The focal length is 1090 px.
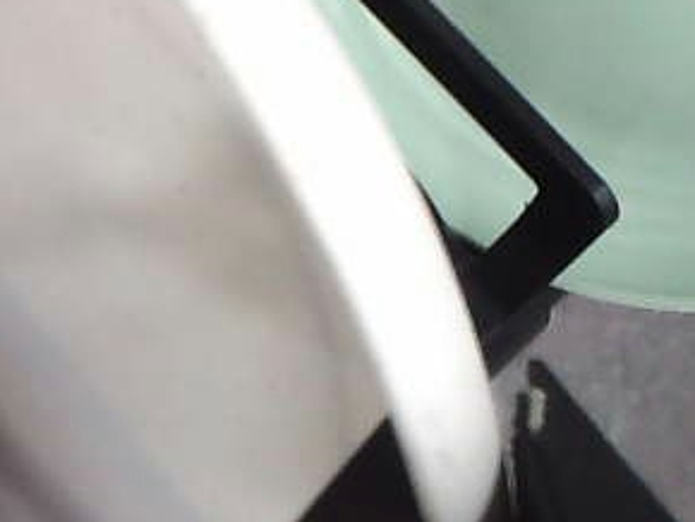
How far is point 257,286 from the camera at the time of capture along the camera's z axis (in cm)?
14.8

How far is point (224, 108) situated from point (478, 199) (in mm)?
128

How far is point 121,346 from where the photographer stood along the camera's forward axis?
0.171 metres

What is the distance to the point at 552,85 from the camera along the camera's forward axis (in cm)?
25.7

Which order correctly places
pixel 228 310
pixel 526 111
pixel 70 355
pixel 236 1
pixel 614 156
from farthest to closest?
1. pixel 614 156
2. pixel 526 111
3. pixel 70 355
4. pixel 228 310
5. pixel 236 1

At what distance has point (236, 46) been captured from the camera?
0.087 meters

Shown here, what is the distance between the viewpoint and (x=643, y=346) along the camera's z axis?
0.285 metres

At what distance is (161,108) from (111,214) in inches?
0.87

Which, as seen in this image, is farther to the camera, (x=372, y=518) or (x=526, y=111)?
(x=526, y=111)

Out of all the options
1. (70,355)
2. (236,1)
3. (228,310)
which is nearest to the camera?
(236,1)

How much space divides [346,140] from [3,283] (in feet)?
0.356

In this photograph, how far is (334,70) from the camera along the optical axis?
0.092 m

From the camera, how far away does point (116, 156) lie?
15.7 cm

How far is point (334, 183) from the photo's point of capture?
0.090 meters

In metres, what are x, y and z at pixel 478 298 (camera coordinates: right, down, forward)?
(0.031, 0.009, 0.259)

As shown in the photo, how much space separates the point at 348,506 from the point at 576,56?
179mm

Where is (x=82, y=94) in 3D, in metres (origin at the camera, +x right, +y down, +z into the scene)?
(-0.036, -0.023, 0.155)

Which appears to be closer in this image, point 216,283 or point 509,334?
point 216,283

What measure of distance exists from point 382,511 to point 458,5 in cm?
19.0

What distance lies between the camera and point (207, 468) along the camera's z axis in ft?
0.552

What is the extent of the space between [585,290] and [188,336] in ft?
0.393

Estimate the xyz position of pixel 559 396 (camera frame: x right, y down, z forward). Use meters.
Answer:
(0.023, 0.015, 0.119)

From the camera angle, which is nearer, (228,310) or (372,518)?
(372,518)
